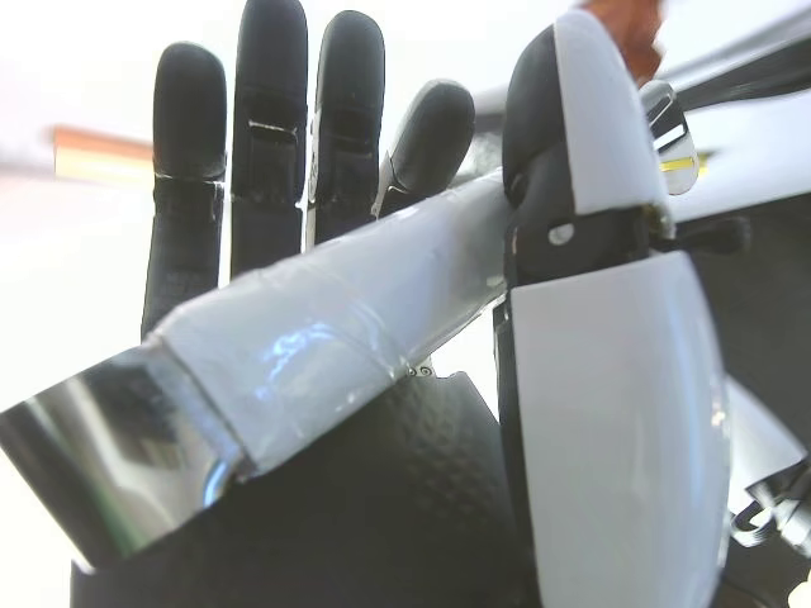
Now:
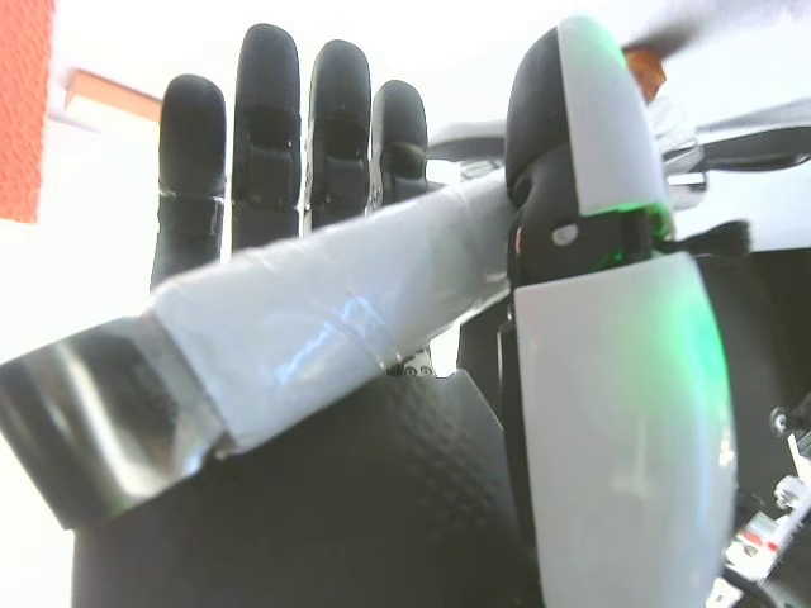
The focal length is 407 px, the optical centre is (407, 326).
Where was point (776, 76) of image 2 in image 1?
out of view
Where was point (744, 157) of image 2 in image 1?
[762, 82]
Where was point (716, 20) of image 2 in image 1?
out of view
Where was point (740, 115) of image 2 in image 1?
[750, 35]
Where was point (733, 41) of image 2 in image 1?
out of view
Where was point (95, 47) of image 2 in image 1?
[61, 104]
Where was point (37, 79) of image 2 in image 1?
out of view
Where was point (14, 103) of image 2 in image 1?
out of view
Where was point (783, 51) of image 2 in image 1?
out of view
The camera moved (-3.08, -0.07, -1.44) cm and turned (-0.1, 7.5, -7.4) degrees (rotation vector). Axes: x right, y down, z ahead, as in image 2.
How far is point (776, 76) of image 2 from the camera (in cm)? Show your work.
In image 1: out of view, so can't triangulate
Depth ≈ 18.0 cm
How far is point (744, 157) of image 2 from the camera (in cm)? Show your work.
In image 1: (762, 82)
Lens distortion: too large to triangulate
Depth ≈ 21.6 cm
